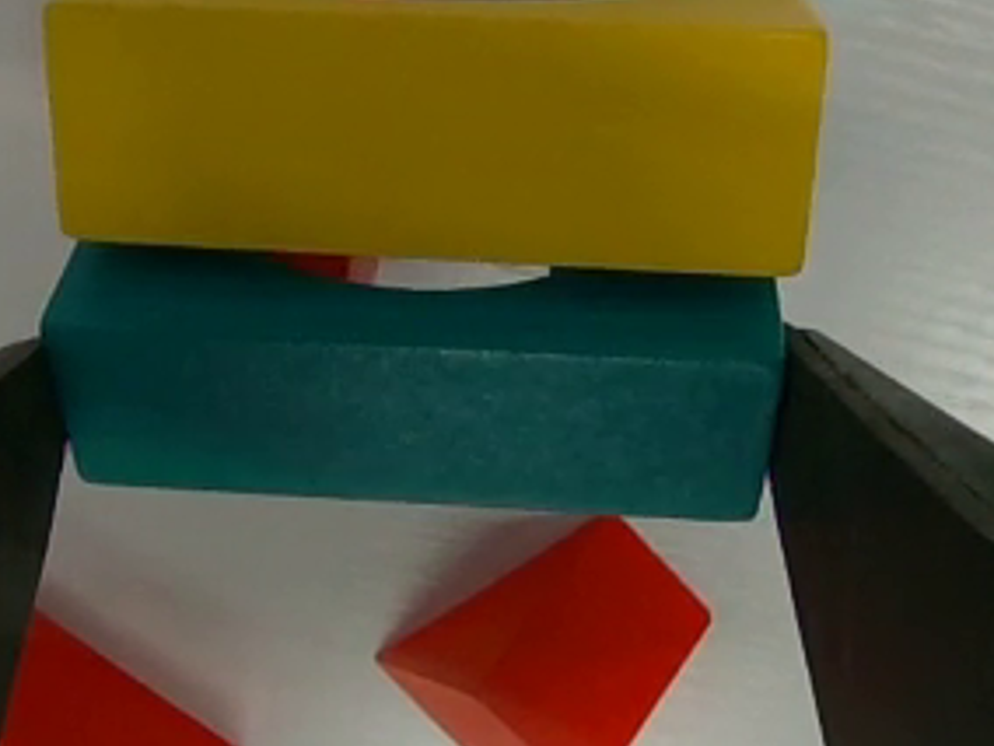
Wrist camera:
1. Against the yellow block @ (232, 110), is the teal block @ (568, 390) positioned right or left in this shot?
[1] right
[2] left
1
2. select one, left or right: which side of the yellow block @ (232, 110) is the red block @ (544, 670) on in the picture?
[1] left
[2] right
2
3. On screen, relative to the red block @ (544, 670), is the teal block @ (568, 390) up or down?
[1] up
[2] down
1
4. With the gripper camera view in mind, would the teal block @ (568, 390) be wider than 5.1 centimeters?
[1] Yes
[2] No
2
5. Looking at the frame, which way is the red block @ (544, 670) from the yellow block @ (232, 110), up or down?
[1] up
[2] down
2
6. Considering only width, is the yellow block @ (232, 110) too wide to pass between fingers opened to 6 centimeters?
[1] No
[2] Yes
1
